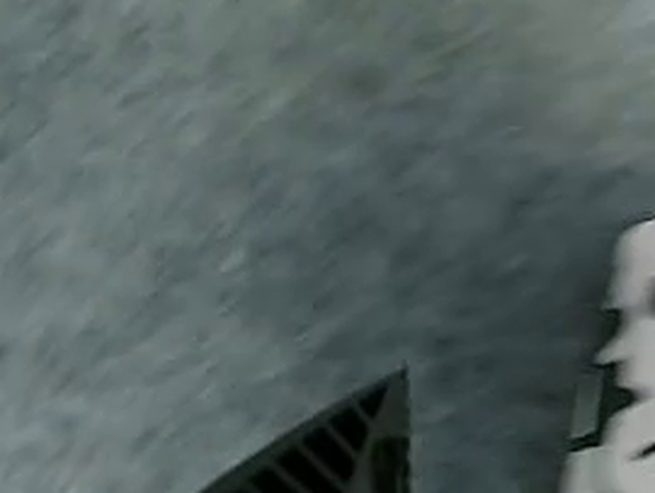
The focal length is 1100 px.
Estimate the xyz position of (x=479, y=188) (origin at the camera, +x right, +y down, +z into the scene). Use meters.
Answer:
(0.035, -0.013, 0.250)

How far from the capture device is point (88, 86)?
24.1cm

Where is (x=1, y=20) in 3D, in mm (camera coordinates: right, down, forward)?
(-68, -47, 240)

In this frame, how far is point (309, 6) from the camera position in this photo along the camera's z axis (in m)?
0.248

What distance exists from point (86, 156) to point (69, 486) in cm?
6.8

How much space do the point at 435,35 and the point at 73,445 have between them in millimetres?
119

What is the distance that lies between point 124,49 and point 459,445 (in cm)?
11.3

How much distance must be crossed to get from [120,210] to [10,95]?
0.032m

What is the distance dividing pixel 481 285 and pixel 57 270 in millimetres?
92

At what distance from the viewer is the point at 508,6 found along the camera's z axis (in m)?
0.254

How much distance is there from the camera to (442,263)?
248mm

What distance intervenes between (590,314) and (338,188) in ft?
0.215

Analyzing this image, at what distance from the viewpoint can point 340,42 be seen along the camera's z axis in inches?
9.79

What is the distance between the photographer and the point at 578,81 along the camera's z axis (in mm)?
255

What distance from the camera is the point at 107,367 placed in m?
0.237

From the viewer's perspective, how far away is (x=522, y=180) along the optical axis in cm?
25.2

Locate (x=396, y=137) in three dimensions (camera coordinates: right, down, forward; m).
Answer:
(0.016, -0.025, 0.249)

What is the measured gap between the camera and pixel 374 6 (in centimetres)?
25.0
